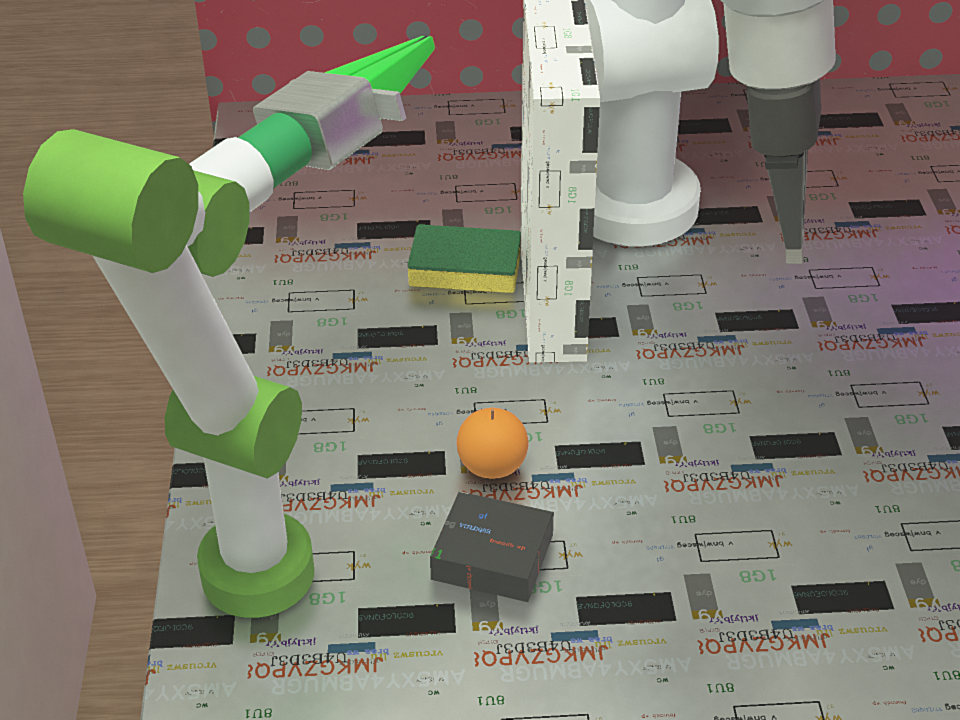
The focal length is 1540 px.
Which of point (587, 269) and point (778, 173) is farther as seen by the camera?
point (587, 269)

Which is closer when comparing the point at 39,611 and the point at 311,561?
the point at 311,561

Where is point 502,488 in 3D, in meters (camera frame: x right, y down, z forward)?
(0.019, 0.109, 1.303)

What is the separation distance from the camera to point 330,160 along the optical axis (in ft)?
3.752

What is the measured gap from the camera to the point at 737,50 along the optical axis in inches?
41.80

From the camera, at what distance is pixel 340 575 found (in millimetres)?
1231

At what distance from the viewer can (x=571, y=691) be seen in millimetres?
1144

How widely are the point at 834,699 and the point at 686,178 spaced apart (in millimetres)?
630

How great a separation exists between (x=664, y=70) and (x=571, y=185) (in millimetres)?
215

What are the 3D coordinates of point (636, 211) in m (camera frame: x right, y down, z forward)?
(0.157, -0.149, 1.544)

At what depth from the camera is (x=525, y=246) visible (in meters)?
1.448

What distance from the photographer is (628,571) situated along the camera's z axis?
1232mm

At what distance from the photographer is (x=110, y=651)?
226.4 cm

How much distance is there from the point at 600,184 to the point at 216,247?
591 mm

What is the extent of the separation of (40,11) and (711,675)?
3059 mm

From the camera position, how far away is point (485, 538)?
1.221 metres

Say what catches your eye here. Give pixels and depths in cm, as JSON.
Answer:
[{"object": "sponge", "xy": [464, 258], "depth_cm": 149.9}]

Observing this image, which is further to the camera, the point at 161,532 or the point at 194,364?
the point at 161,532
